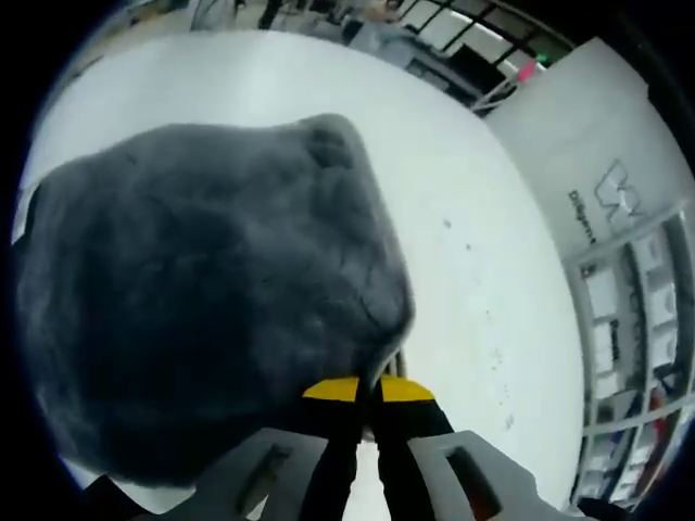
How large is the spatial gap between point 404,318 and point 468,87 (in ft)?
8.074

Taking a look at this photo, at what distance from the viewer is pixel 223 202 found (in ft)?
0.313

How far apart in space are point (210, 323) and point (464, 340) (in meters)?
0.176

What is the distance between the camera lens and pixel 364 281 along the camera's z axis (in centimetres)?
11.3

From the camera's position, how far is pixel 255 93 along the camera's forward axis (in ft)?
0.503

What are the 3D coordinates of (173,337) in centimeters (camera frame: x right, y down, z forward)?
(-8.0, 2.8, 6.9)

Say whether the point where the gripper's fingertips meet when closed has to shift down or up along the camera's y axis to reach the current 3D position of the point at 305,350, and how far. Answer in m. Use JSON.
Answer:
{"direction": "up", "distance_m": 0.020}

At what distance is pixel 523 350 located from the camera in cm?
22.2

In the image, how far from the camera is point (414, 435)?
5.9 centimetres

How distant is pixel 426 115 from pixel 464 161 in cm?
10.4

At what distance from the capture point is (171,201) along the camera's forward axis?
82mm

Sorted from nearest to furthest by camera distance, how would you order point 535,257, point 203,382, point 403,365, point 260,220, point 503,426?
point 203,382, point 260,220, point 403,365, point 503,426, point 535,257

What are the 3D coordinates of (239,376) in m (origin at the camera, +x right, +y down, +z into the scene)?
(-0.052, 0.044, 0.079)

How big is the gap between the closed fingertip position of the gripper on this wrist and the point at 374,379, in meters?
0.030

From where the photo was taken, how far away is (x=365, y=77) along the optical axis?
27.4 centimetres

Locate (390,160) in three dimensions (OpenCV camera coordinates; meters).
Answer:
(0.027, -0.107, 0.204)

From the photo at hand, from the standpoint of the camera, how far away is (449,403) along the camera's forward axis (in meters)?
0.142

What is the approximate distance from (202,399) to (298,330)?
0.182 ft

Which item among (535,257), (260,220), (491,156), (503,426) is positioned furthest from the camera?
(491,156)

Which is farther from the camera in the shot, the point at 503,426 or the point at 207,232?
the point at 503,426

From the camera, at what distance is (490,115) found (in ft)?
5.678

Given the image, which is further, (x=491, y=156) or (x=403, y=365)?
(x=491, y=156)

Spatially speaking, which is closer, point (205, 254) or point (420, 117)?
point (205, 254)

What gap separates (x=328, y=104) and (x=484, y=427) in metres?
0.354

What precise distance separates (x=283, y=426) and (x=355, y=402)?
30mm

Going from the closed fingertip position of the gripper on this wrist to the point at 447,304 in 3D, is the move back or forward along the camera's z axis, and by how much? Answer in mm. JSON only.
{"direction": "forward", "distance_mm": 46}

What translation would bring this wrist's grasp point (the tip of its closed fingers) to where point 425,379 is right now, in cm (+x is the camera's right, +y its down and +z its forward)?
(3.1, 1.8, 1.2)
